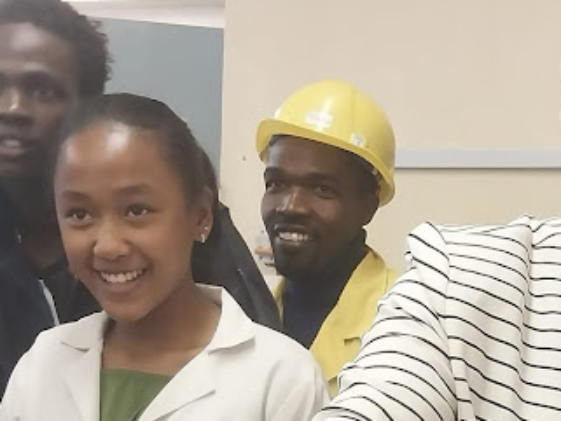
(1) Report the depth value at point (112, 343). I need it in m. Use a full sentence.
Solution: The camera is separated from point (112, 343) by 2.48 m.
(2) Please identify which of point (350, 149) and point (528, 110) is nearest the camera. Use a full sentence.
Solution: Of point (350, 149) and point (528, 110), the camera is closer to point (350, 149).
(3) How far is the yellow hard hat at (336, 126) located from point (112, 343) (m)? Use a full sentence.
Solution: As the crow flies, the yellow hard hat at (336, 126) to point (112, 343) is 0.60 m.
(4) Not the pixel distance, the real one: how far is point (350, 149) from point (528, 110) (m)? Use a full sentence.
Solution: The distance of point (350, 149) from point (528, 110) is about 0.86 m.
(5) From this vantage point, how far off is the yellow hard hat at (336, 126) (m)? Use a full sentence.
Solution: The camera is separated from the yellow hard hat at (336, 126) by 2.87 m.
